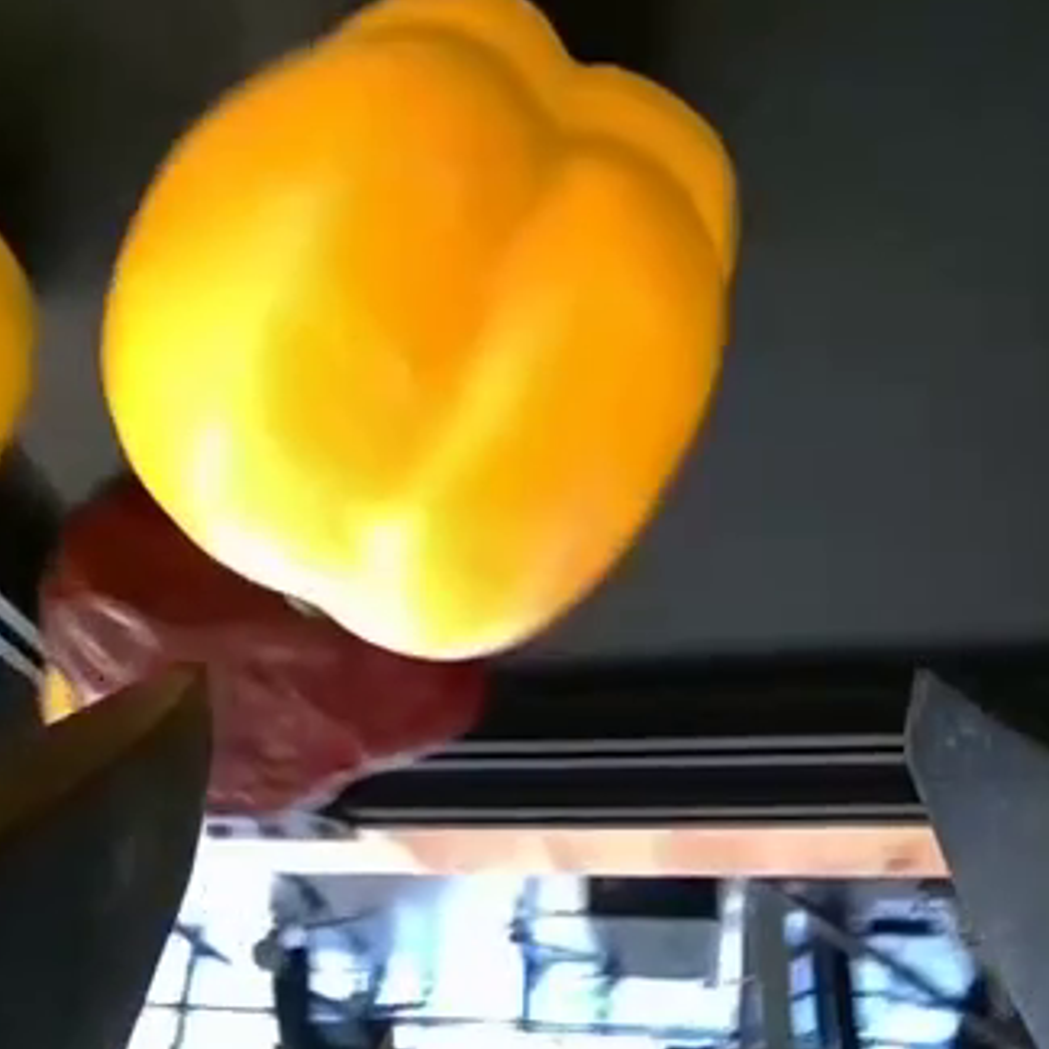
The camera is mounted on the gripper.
What gripper opening do I need for the yellow pepper? (Unit: metres)
Answer: Roughly 0.067 m.
